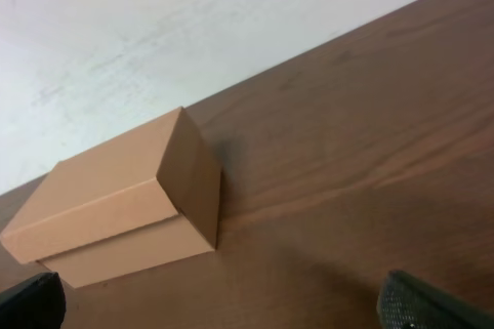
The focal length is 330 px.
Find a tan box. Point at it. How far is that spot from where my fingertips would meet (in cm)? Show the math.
Where the fingertips would meet: at (218, 297), depth ≈ 9.5 cm
Tan box: at (116, 217), depth ≈ 29.5 cm
Ahead = object depth − fingertip depth = 29.5 − 9.5 = 20.0 cm
Right of the fingertips ≈ -9.1 cm
Down from the fingertips ≈ 0.3 cm
Distance = √(ahead² + right² + down²) = √(20.0² + (-9.1)² + 0.3²) = 22.0 cm
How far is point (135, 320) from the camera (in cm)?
31.2
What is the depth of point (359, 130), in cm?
35.4
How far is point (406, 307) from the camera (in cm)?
8.2
